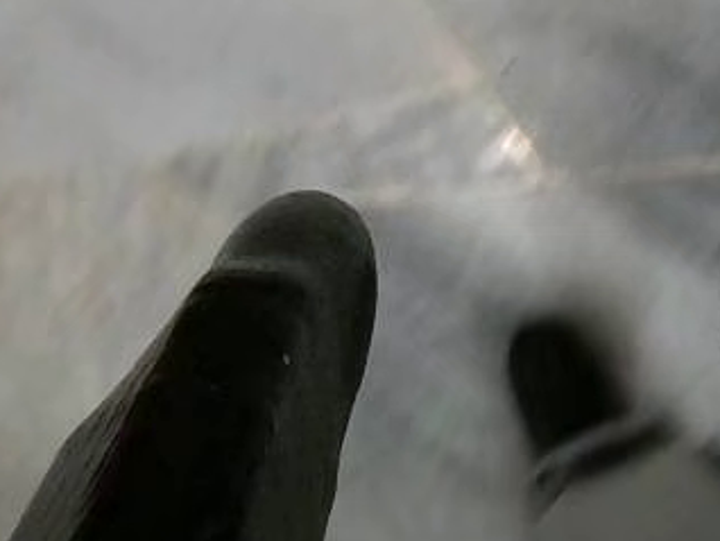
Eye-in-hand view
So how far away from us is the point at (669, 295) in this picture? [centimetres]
The point at (669, 295) is at a depth of 64.5 cm.
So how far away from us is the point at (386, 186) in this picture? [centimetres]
The point at (386, 186) is at a depth of 68.1 cm.
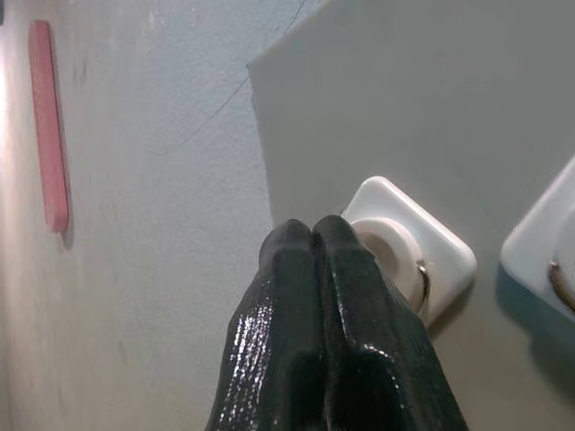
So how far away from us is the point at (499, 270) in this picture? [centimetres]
The point at (499, 270) is at a depth of 8.9 cm.
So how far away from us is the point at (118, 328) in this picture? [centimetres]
The point at (118, 328) is at a depth of 34.7 cm.
